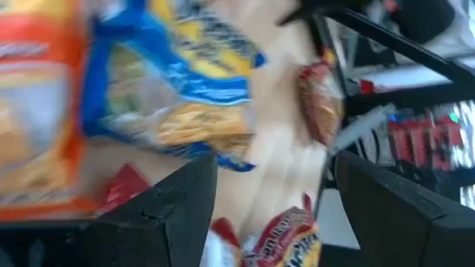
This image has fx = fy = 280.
Is the packet at (167,100) positioned to the left or right of the gripper in this frame?
1) right
2) left
Answer: 2) left
Robot self-check: advance 2 centimetres in gripper direction; still short of the packet at (167,100)?
1) No
2) Yes
Answer: 2) Yes
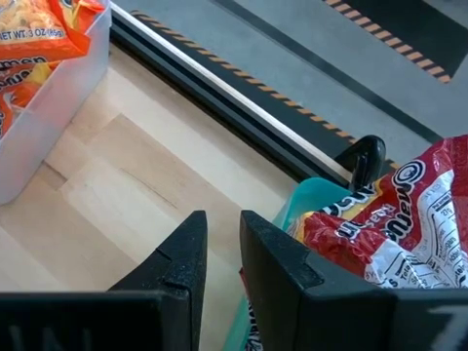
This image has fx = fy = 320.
Is the dark red Maruchan packet at (426,224) positioned to the left or right of the gripper in this frame?
1) right
2) left
Answer: 1) right
